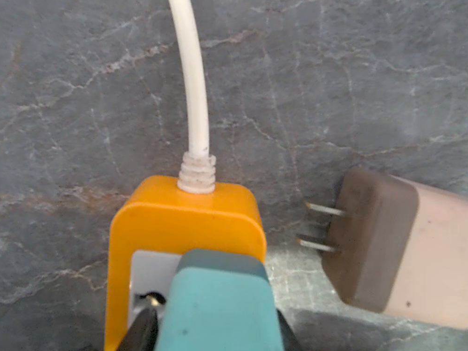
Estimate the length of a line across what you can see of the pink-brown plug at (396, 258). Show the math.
True span ≈ 4.1 cm
Edge pixels: (381, 312), (418, 183)
Span in pixels = sqrt((418 - 381)^2 + (312 - 183)^2) = 134 px
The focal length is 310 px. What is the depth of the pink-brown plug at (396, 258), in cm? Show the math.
Distance from the camera = focal length * true span / span in pixels = 310 * 4.1 / 134 = 9.5 cm
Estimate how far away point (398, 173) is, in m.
0.122
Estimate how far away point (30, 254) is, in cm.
13.3
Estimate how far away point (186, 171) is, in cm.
10.8
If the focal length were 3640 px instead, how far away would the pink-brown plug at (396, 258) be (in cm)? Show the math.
Distance from the camera = focal length * true span / span in pixels = 3640 * 4.1 / 134 = 111.4 cm
